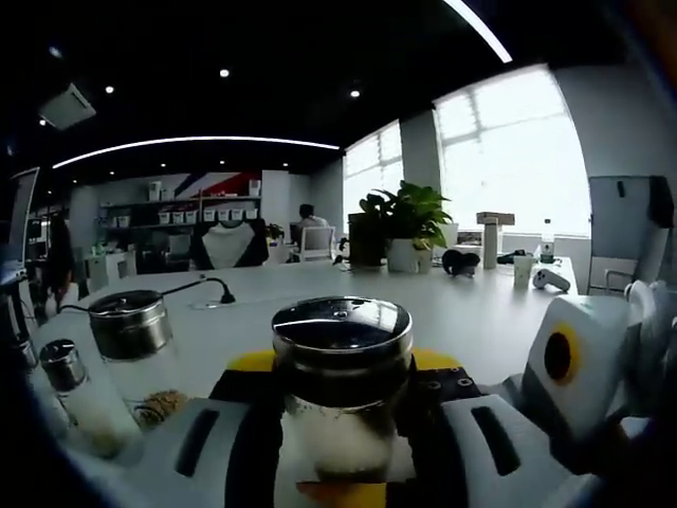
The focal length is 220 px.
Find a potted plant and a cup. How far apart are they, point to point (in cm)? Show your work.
Potted plant: pixel (409, 216), depth ≈ 81.7 cm
Cup: pixel (523, 265), depth ≈ 50.6 cm
Offset across the image ≈ 33.1 cm
Depth offset = 81.7 - 50.6 = 31.1 cm
Straight-line distance = sqrt(offset across the image^2 + depth offset^2) = sqrt(33.1^2 + 31.1^2) = 45.4 cm
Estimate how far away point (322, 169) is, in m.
5.030
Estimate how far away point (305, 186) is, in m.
5.322
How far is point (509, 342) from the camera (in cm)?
23.8
